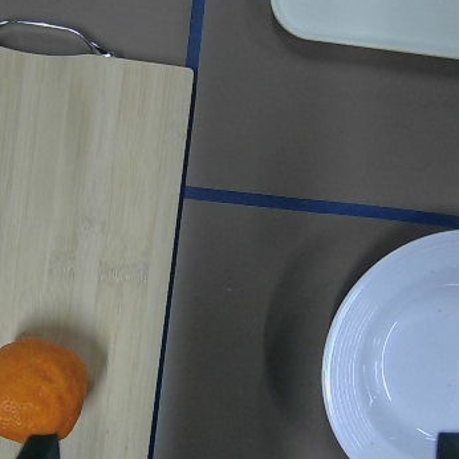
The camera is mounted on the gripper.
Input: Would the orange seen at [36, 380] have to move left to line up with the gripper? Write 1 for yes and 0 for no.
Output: 0
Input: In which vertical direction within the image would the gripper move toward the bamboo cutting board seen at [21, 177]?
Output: Up
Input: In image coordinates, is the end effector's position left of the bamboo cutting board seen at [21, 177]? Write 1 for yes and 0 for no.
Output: 0
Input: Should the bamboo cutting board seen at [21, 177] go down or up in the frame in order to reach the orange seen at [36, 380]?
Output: Down
